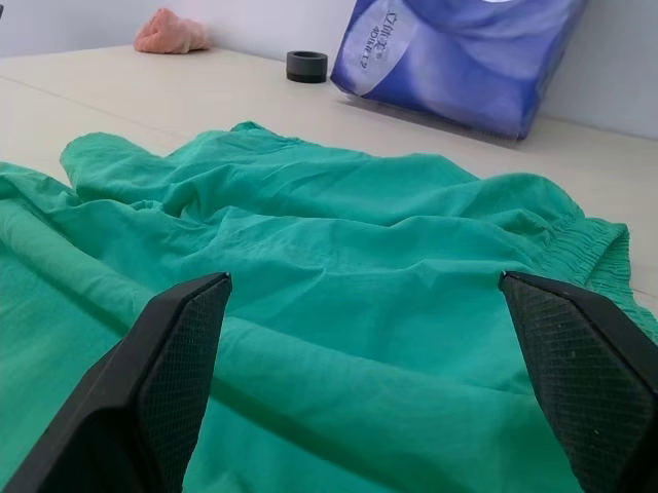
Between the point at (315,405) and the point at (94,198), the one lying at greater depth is the point at (94,198).
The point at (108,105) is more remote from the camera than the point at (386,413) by 31.1 cm.
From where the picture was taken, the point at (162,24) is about 68.4 cm away.
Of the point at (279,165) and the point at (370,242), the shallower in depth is the point at (370,242).
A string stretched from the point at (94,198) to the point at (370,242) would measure 17.8 cm.
